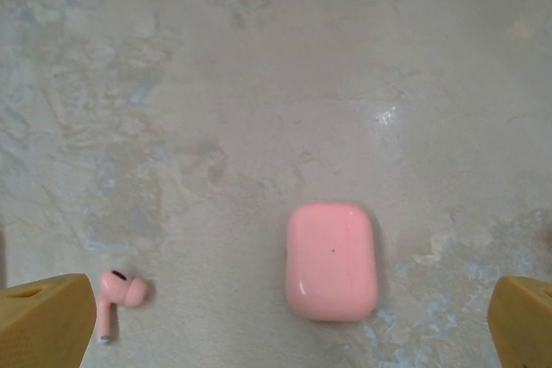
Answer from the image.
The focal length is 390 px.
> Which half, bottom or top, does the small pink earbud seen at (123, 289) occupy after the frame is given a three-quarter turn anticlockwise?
top
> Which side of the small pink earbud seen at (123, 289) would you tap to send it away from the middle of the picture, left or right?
right
